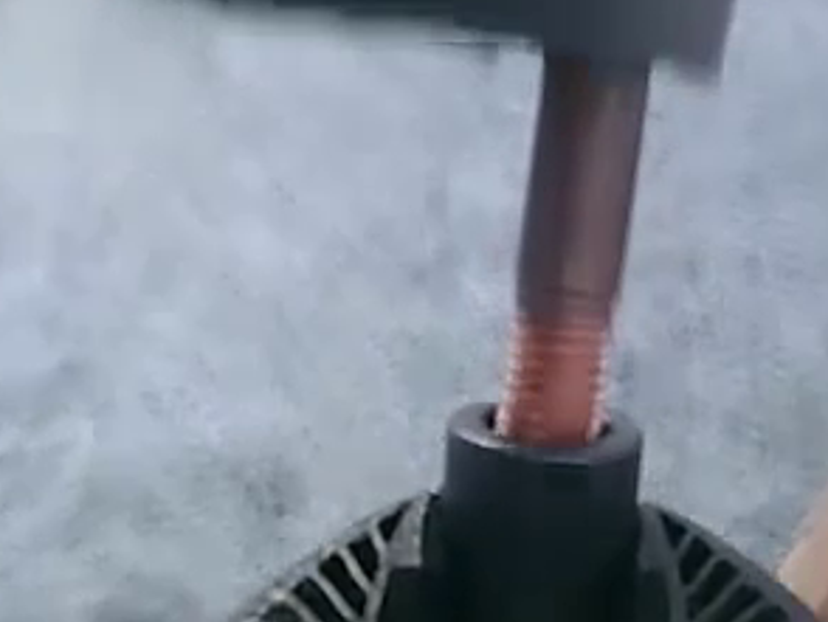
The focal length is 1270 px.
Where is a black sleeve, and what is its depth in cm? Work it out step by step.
Pixel: (528, 584)
Endpoints: (430, 605), (638, 620)
Size in pixels = sqrt((638 - 430)^2 + (620 - 605)^2) = 209 px
Real size: about 1.9 cm
Distance from the camera = focal length * real size / size in pixels = 1270 * 1.9 / 209 = 11.5 cm
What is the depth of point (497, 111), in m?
0.313
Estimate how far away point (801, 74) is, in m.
0.338
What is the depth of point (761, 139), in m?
0.308
